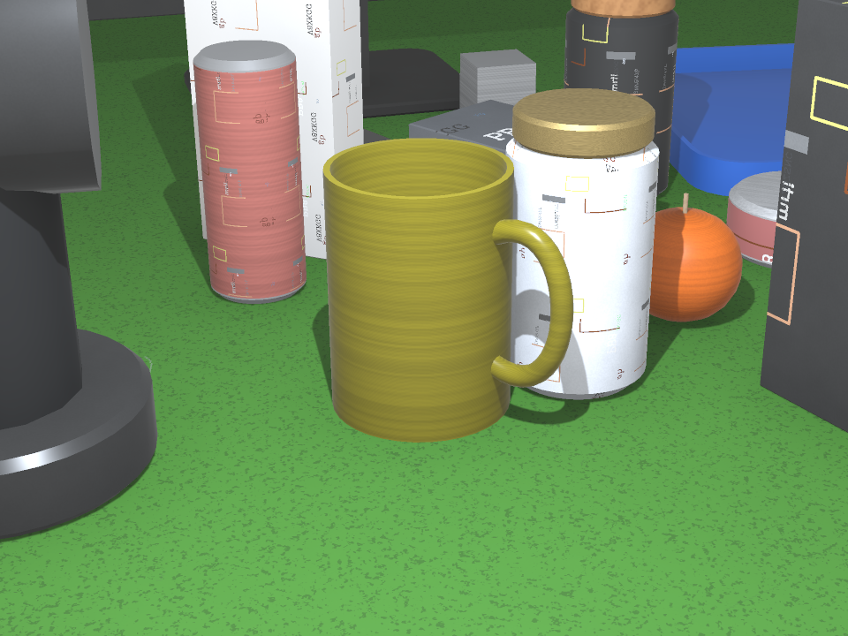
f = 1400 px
Question: Camera distance of the mug at (429, 288)? Tell me briefly.
Answer: About 59.2 cm from the camera.

Question: Please report the distance between the lens and the block at (495, 77). Answer in a sentence.
Answer: That's 104.2 cm.

Question: camera to the jar at (595, 228) distance pls
Tell me briefly.
Answer: Maybe 61.6 cm.

Question: I want to know how far the can at (251, 170) is from the mug at (429, 288). Tell me briefly.
Answer: Estimated: 17.5 cm.

Question: Is it more than 100 cm from the camera to the can at (251, 170)? Answer yes or no.
Answer: no

